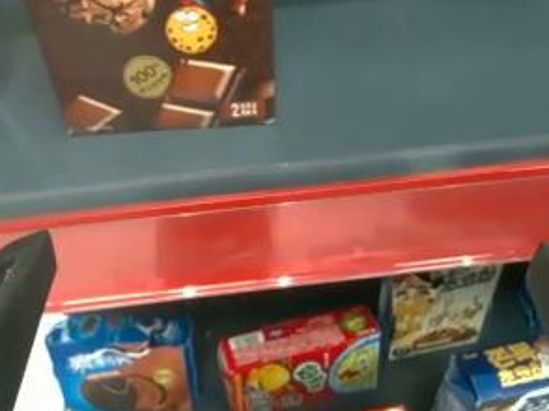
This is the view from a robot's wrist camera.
Question: If the camera had to face away from the brown cookie box at (150, 15), which way would it rotate, right or left? Return JSON.
Answer: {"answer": "right"}

Question: For the longest reach from an image edge to the brown cookie box at (150, 15), should the arm enter from the left or right edge? Return JSON.
Answer: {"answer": "right"}

